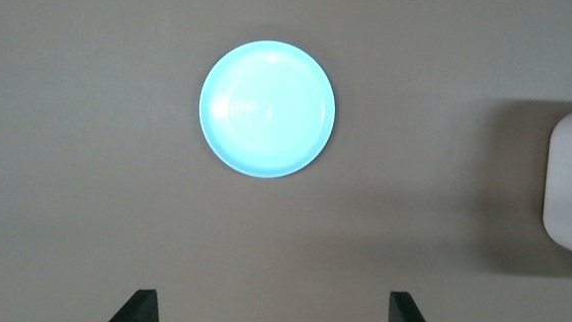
[request] Looking at the picture, what's the actual width of the light blue plate?
[reply] It's about 18.5 cm across.
[request] Looking at this photo, what's the depth of the light blue plate?
[reply] Looks like 54.5 cm.
